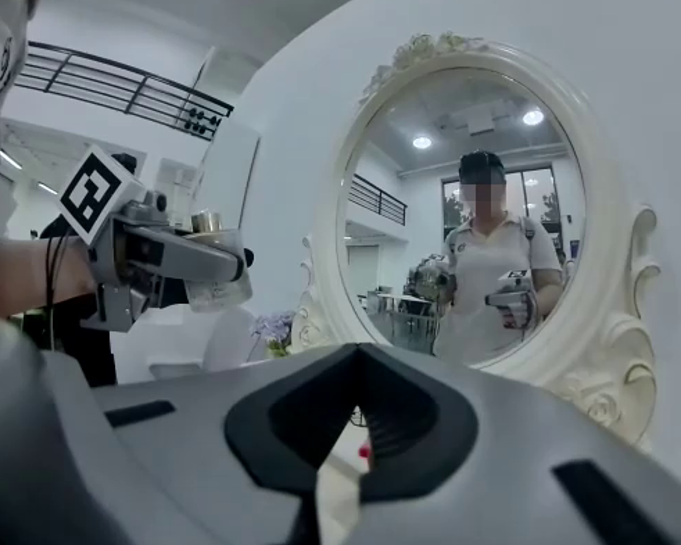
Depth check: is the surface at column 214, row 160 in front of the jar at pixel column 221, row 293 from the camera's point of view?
nope

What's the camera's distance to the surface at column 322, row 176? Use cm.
roughly 47.8 centimetres

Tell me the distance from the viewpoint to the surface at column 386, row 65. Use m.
roughly 0.327 metres

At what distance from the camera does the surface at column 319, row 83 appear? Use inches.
roughly 24.8 inches

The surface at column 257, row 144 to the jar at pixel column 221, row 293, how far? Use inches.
roughly 51.1 inches

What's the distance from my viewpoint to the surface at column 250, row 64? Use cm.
roughly 310.5 centimetres

